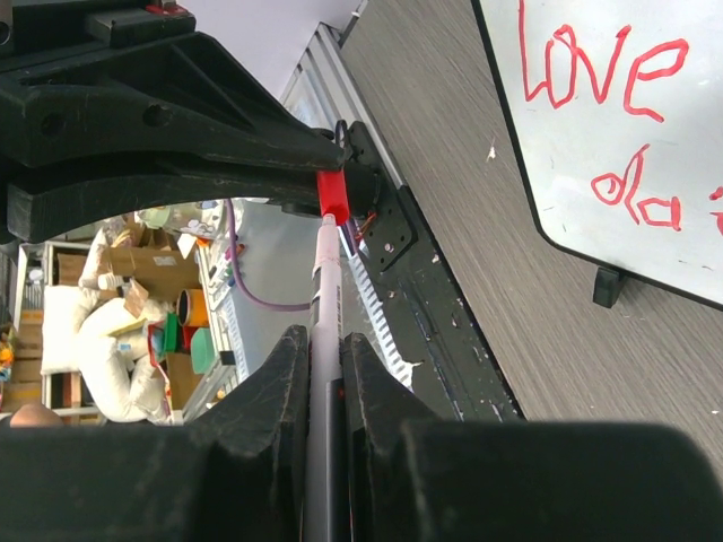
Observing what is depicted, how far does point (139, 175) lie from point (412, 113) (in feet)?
1.440

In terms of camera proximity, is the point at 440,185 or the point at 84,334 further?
the point at 84,334

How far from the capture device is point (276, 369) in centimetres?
10.5

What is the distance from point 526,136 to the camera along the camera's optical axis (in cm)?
31.7

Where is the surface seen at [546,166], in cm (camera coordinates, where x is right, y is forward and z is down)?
(12.0, 32.4, -6.8)

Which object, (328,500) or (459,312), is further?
(459,312)

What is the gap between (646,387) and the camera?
0.346 meters

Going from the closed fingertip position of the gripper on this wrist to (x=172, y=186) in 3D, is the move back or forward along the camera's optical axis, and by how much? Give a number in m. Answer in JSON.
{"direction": "forward", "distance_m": 0.029}

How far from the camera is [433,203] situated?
52.3 cm

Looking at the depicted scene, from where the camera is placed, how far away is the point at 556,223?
356 millimetres

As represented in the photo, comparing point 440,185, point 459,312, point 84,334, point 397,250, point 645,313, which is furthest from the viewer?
point 84,334

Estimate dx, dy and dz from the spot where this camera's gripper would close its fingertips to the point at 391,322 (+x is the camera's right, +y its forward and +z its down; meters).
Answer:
(0.044, 0.410, 0.039)

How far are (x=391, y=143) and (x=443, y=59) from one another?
0.357 feet

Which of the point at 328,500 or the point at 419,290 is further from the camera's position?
the point at 419,290

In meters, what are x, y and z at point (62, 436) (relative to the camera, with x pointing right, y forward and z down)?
(-0.020, 0.032, 0.011)

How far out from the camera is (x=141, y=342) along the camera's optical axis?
323.4 cm

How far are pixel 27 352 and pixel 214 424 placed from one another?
170.51 inches

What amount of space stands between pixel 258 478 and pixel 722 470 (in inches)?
1.49

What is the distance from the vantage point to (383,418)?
80 mm

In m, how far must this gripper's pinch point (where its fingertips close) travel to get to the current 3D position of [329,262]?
0.025

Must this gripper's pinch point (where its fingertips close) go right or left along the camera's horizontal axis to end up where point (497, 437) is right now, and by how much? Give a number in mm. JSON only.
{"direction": "right", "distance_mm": 20}

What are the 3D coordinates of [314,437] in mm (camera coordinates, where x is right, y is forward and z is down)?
(-10, 100, 34)

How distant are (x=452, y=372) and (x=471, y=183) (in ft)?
0.610

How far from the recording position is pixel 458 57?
0.509 metres

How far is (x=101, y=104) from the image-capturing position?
0.463ft

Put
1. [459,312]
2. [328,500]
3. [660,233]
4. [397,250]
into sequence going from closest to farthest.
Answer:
[328,500]
[660,233]
[459,312]
[397,250]

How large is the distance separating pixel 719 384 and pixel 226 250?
0.811 meters
